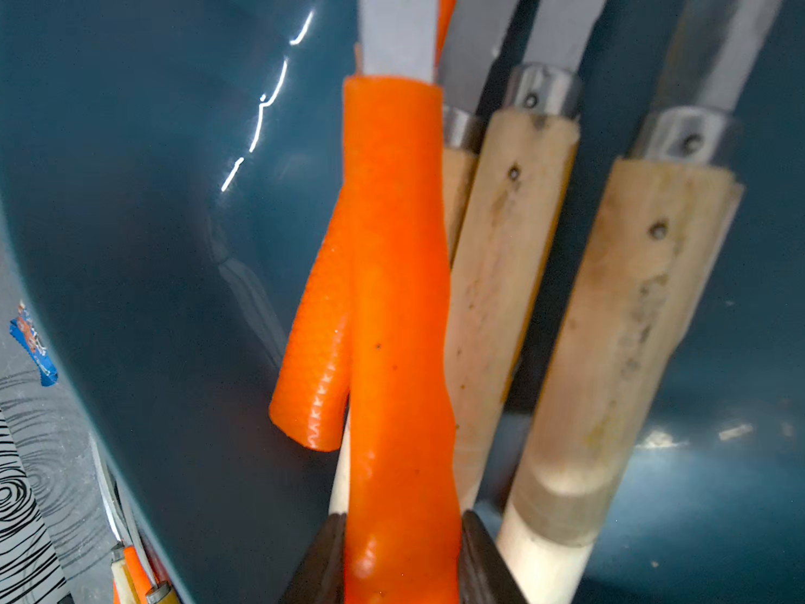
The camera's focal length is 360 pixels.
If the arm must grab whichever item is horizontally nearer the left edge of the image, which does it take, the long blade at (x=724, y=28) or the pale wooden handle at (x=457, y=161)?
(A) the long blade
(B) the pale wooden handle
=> B
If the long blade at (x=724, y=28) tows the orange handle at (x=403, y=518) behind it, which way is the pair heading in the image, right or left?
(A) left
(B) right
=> B
